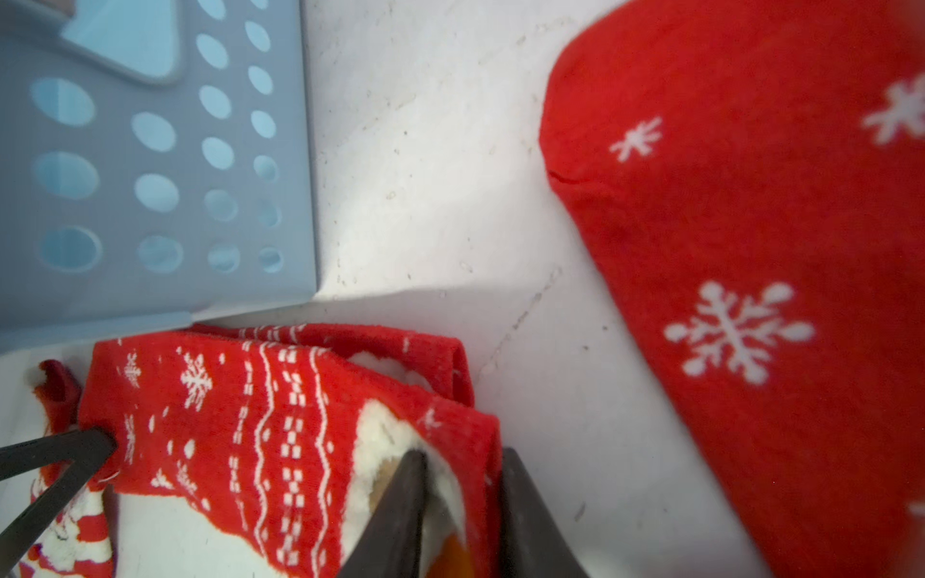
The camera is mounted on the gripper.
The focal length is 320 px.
<question>In the end effector's frame, what displacement reaches the blue basket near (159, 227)? Answer in a sentence.</question>
<answer>Relative to the jaws and in their own frame, the blue basket is 0.077 m left, 0.063 m up and 0.017 m forward.</answer>
<question>Say the move that gets the fingers lined up with the snowflake sock near (733, 129). Answer in a sentence.</question>
<answer>To center the snowflake sock near (733, 129) on the tool axis, the gripper moves 0.060 m right and 0.084 m up.</answer>
